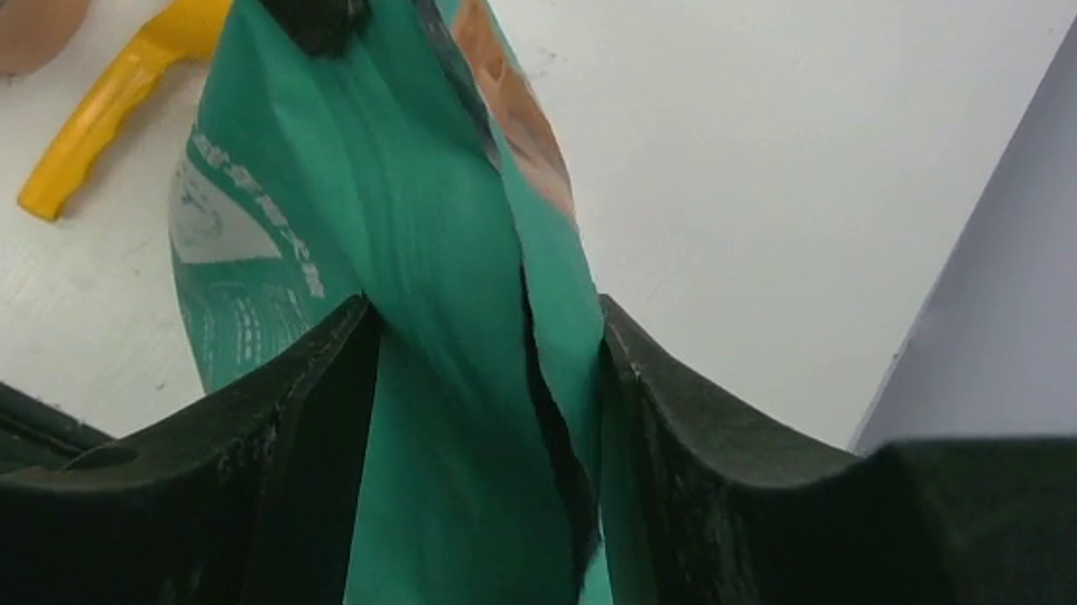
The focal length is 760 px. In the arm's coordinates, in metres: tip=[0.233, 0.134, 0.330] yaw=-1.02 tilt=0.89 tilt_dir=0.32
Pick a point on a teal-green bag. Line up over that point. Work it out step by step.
Teal-green bag: pixel (391, 171)
Going straight down, the gripper lands at: (479, 305)
Gap right in the picture ≈ -0.018 m
Gap up in the picture ≈ 0.025 m
Picture right, in the arm's axes = (cos(yaw), sin(yaw)) = (cos(-1.02), sin(-1.02)) = (0.523, -0.852)
Picture up, in the arm's axes = (-sin(yaw), cos(yaw)) = (0.852, 0.523)
Move = gap right · picture right + gap up · picture up = -0.018 · (0.523, -0.852) + 0.025 · (0.852, 0.523) = (0.012, 0.028) m
New position = tip + move = (0.233, 0.134) + (0.012, 0.028) = (0.245, 0.162) m
Length of the move = √(0.012² + 0.028²) = 0.030 m
Lined up before moving (within 0.02 m)? 0.030 ≥ 0.02, so no
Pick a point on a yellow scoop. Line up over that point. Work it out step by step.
Yellow scoop: pixel (184, 31)
Going straight down, the gripper lands at: (479, 305)
Gap right in the picture ≈ -0.090 m
Gap up in the picture ≈ 0.108 m
Picture right, in the arm's axes = (cos(yaw), sin(yaw)) = (cos(-1.02), sin(-1.02)) = (0.523, -0.852)
Picture up, in the arm's axes = (-sin(yaw), cos(yaw)) = (0.852, 0.523)
Move = gap right · picture right + gap up · picture up = -0.090 · (0.523, -0.852) + 0.108 · (0.852, 0.523) = (0.045, 0.133) m
New position = tip + move = (0.233, 0.134) + (0.045, 0.133) = (0.278, 0.267) m
Length of the move = √(0.045² + 0.133²) = 0.140 m
Lined up before moving (within 0.02 m)? 0.140 ≥ 0.02, so no
